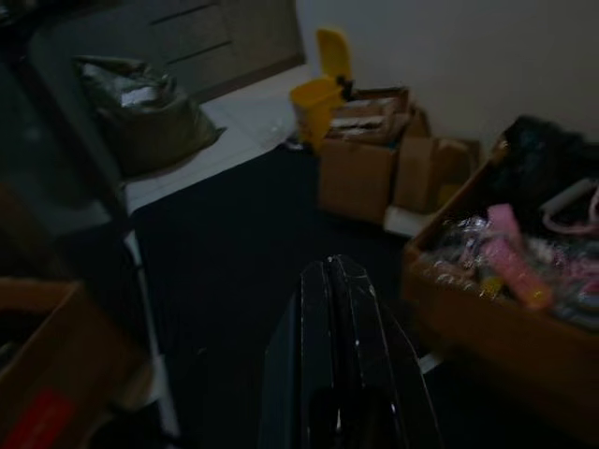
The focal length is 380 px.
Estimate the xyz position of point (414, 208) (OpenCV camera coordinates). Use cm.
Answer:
(31.5, -4.1, 110.2)

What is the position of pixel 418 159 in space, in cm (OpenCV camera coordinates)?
(31.9, -17.5, 107.0)

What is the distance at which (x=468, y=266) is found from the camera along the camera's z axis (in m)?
0.68

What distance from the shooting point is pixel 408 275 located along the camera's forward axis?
0.78 meters

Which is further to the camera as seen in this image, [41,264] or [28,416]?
[41,264]

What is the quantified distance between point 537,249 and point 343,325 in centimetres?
75.5

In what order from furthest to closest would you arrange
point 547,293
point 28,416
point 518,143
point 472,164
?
point 472,164, point 518,143, point 547,293, point 28,416

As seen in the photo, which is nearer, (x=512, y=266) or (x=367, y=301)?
(x=367, y=301)

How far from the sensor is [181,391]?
993 mm

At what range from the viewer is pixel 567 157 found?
78.7 cm

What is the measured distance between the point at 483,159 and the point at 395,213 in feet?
0.96

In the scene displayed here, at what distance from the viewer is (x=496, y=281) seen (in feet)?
2.12

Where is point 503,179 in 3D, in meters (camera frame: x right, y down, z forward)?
(0.434, -0.094, 0.839)

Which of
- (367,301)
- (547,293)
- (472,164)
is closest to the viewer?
(367,301)

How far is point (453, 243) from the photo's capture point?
70.8cm

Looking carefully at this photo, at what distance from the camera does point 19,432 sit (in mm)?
449

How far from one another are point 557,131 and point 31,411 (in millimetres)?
1027

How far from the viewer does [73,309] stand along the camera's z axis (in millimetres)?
512

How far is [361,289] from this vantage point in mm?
85

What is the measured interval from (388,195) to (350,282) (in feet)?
3.65

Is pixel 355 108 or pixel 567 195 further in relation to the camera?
pixel 355 108

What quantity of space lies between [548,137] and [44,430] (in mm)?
998

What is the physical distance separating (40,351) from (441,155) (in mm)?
966
